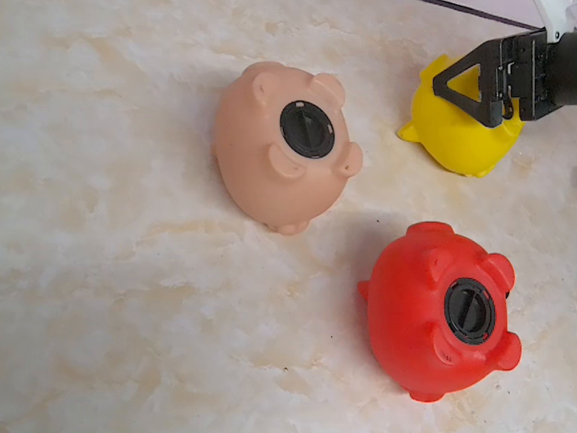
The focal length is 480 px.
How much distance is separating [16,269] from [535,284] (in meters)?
0.453

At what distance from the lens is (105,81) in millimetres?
438

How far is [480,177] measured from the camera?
52.0 centimetres

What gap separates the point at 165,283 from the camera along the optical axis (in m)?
0.363

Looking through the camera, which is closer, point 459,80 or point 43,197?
point 43,197

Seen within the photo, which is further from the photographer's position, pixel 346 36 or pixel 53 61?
pixel 346 36

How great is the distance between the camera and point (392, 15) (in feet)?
2.060

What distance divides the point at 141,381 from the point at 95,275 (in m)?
0.078

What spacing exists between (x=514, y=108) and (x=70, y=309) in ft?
1.280

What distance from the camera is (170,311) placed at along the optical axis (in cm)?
35.4

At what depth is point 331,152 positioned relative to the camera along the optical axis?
34.9 cm

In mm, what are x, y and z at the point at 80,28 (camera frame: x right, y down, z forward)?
(-179, -154, 459)

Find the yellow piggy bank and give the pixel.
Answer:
(464, 140)

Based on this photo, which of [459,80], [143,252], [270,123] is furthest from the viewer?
[459,80]

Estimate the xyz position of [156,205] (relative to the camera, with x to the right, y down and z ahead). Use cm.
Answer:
(-10.0, -0.7, 39.2)

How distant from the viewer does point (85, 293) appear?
1.130 ft

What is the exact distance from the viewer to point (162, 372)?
0.331 m

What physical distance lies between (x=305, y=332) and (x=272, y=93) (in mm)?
170
